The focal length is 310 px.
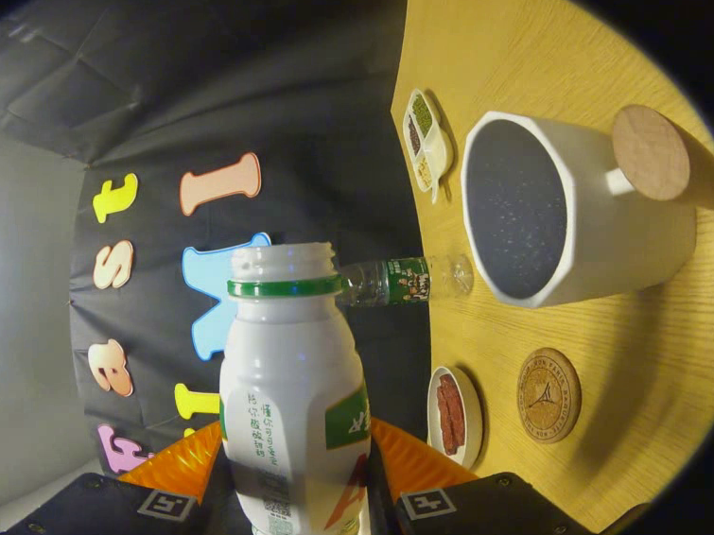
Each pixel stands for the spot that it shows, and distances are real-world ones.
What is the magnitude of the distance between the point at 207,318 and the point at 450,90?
2.709ft

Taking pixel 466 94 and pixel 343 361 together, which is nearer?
pixel 343 361

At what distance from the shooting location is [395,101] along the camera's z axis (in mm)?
667

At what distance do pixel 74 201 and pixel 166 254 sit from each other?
2.311 ft

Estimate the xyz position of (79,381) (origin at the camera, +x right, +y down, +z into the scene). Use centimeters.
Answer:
(-111.2, 51.3, 80.0)

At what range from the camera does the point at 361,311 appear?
0.742 metres

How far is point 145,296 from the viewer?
2.689ft

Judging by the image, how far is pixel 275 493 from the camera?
0.256 ft

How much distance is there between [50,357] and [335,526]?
157.6 cm

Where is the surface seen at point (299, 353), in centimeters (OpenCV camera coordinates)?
(-1.6, 2.8, 8.4)

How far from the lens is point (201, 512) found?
0.165 feet

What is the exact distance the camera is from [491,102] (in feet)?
0.746

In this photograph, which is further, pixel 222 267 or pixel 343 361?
pixel 222 267

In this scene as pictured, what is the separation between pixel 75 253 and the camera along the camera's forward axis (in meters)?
0.892

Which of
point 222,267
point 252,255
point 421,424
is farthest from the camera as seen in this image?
point 222,267

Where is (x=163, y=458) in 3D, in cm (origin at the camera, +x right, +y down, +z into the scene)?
(-6.6, 7.8, 7.3)

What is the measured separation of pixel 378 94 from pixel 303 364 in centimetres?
89.5

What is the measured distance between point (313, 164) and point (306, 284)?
0.803 meters

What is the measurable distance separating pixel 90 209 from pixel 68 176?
23.8 centimetres

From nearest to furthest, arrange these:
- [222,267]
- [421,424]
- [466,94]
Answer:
[466,94] < [421,424] < [222,267]

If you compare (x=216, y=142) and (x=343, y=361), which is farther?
(x=216, y=142)

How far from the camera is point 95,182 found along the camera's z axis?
2.964 ft

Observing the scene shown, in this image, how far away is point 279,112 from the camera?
0.778 metres
